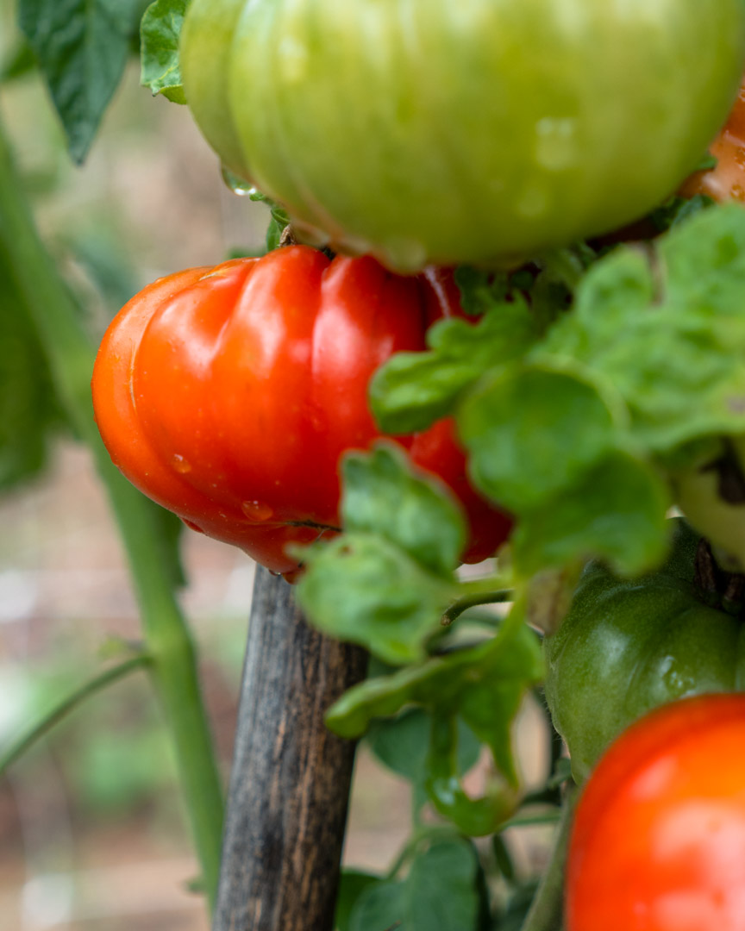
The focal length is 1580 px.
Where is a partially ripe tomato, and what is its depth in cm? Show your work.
Position in the image: (268, 394)
Edge pixels: (95, 391), (450, 425)
Size in pixels = sqrt((450 - 95)**2 + (425 - 391)**2) = 357 px
Real size ~ 7.8 cm
Distance = focal length * real size / size in pixels = 1580 * 7.8 / 357 = 34.5 cm
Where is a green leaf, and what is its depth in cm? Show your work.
Position in the image: (385, 559)
Edge pixels: (372, 653), (400, 451)
Size in pixels = sqrt((400 - 372)**2 + (653 - 451)**2) = 204 px
Real size ~ 3.5 cm
Distance = focal length * real size / size in pixels = 1580 * 3.5 / 204 = 27.1 cm
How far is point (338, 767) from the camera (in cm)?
46.0
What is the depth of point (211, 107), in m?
0.32
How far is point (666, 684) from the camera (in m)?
0.36
